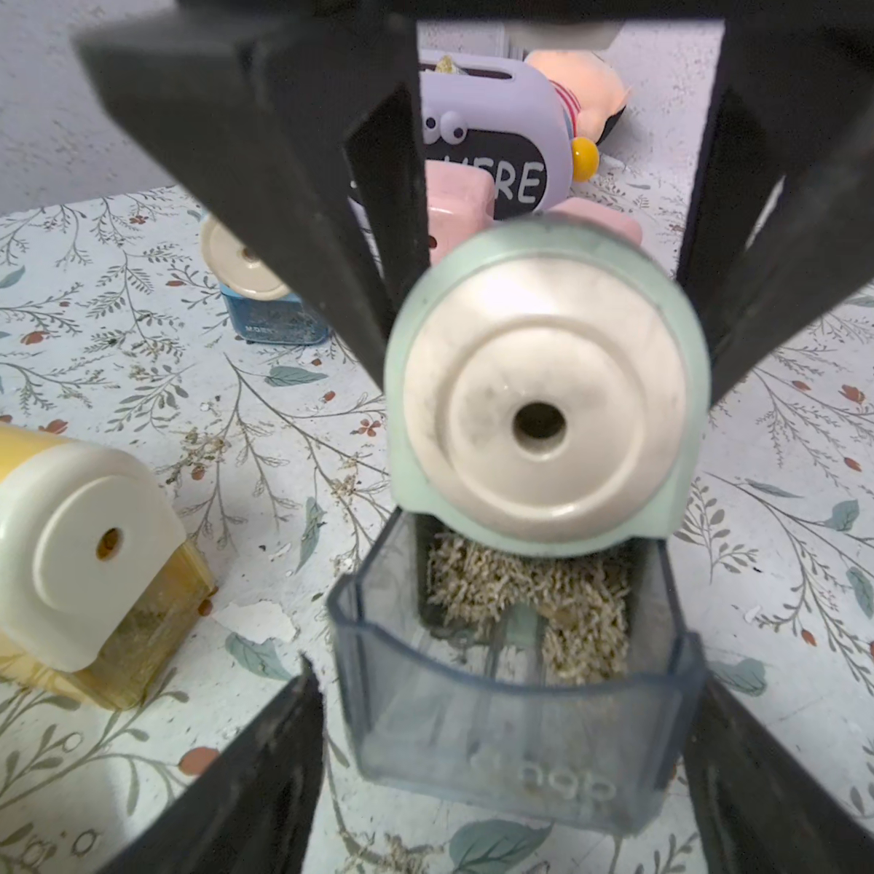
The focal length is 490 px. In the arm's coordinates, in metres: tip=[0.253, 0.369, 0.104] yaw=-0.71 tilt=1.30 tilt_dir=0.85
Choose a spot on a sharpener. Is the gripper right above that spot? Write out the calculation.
Sharpener: pixel (540, 394)
Going straight down, the gripper lands at: (490, 820)
Gap right in the image ≈ 0.002 m
Gap up in the image ≈ 0.023 m
Image right, in the arm's axes = (cos(yaw), sin(yaw)) = (cos(-0.71), sin(-0.71)) = (0.758, -0.652)
Image up, in the arm's axes = (-sin(yaw), cos(yaw)) = (0.652, 0.758)
Move = gap right × image right + gap up × image up = 0.002 × (0.758, -0.652) + 0.023 × (0.652, 0.758) = (0.017, 0.016) m
New position = tip + move = (0.253, 0.369) + (0.017, 0.016) = (0.270, 0.385) m
Length of the move = √(0.017² + 0.016²) = 0.023 m
Lined up (within 0.02 m)? 0.023 ≥ 0.02, so no
